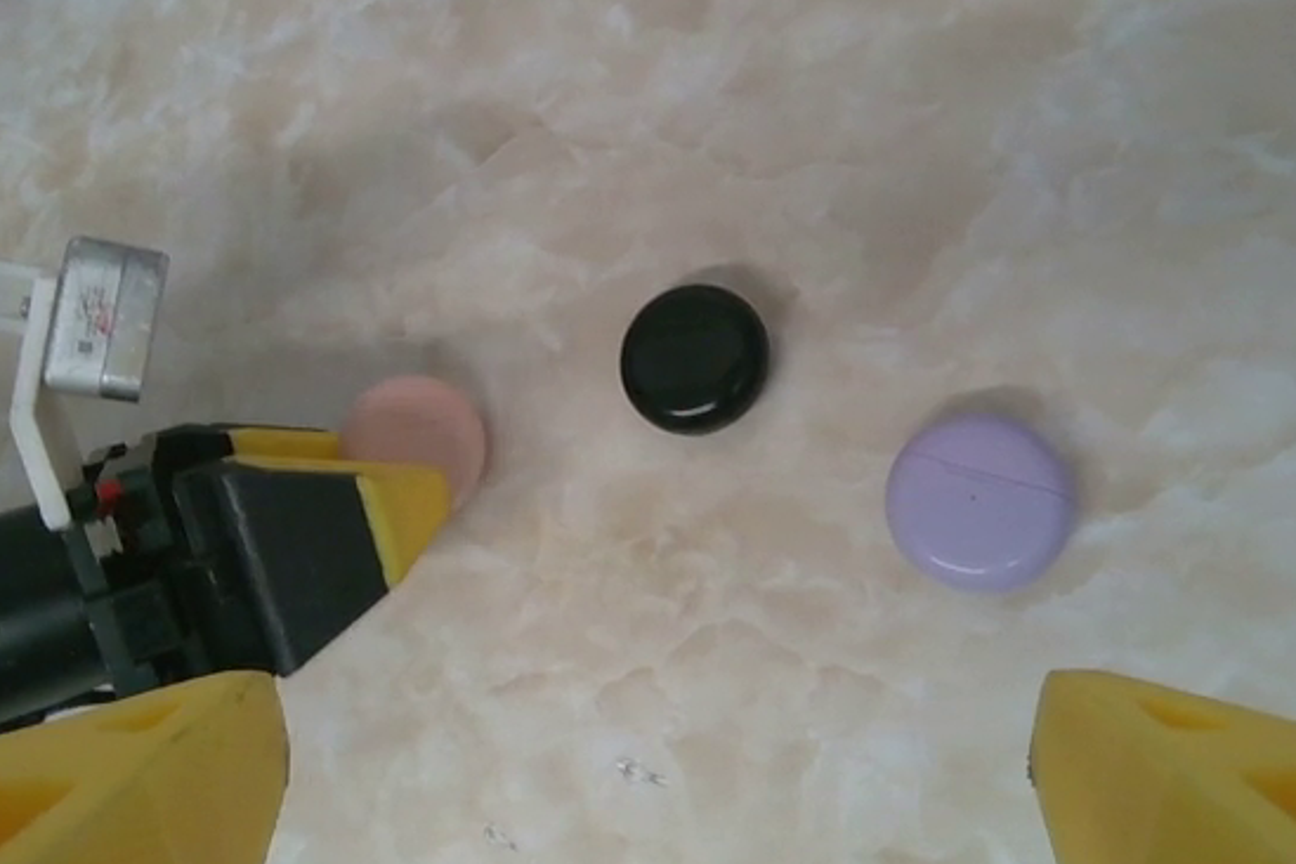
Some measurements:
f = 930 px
Prompt: If the camera had to face away from the pink case @ column 416, row 426, which way would it rotate, left or right?
1: left
2: right
Response: 2

Prompt: Which way should the lilac case @ column 978, row 501 be pushed to move it toward the middle of the photo, left or right?
1: right
2: left
Response: 2

Prompt: Tapping the pink case @ column 416, row 426 on its left edge sends it which way, away from the centre or toward the centre of the image?
1: toward the centre
2: away from the centre
Response: 1

Prompt: Does a rightward nudge carry the lilac case @ column 978, row 501 toward the centre or away from the centre of the image?
1: away from the centre
2: toward the centre
Response: 1

